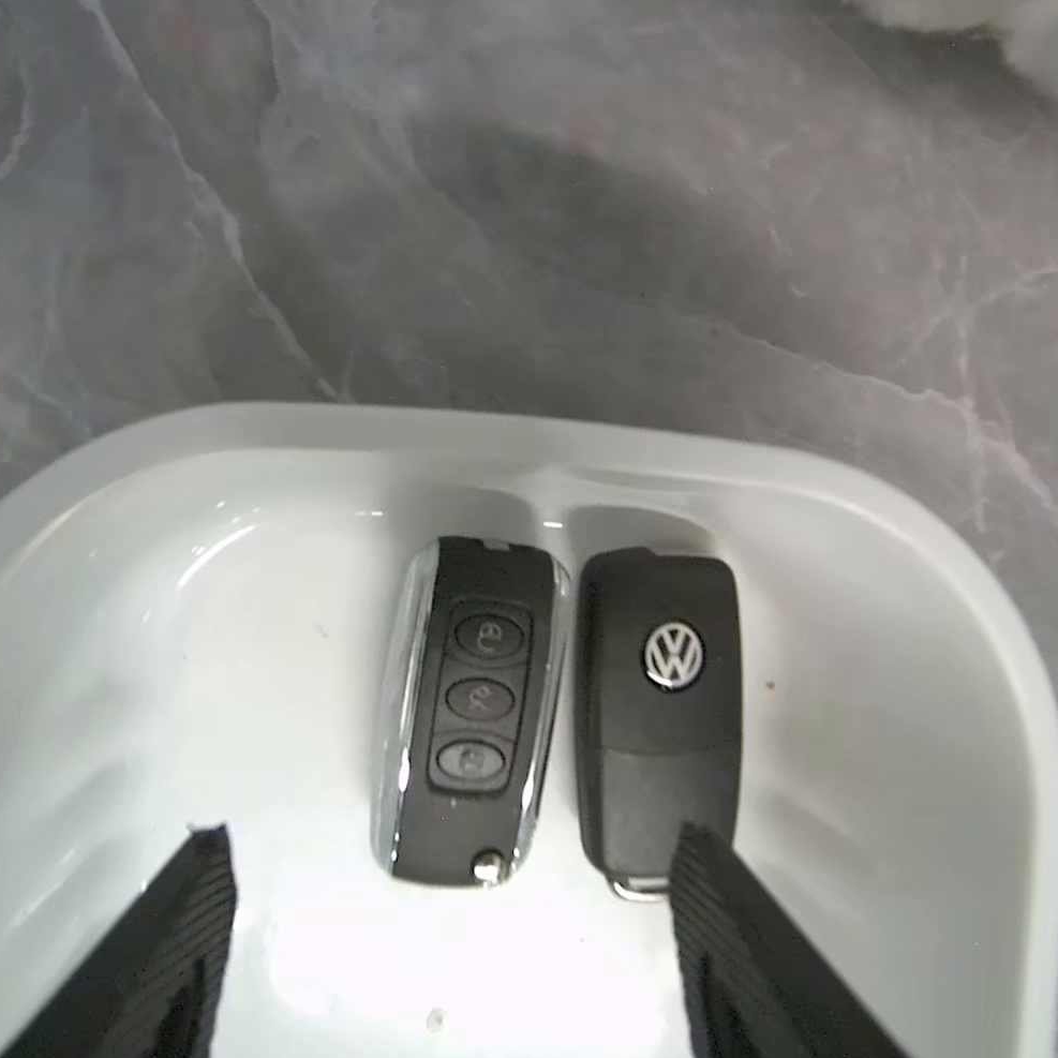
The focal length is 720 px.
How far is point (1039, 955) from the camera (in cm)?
10.2
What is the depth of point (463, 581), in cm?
14.0
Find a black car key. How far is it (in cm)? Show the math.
Pixel: (661, 652)
Endpoints: (576, 721), (740, 724)
Size in the image = √((740 - 576)² + (724 - 721)²) = 164 px
Actual size ≈ 3.3 cm
Depth = focal length × actual size / size in the image = 720 × 3.3 / 164 = 14.5 cm
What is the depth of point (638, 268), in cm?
16.4
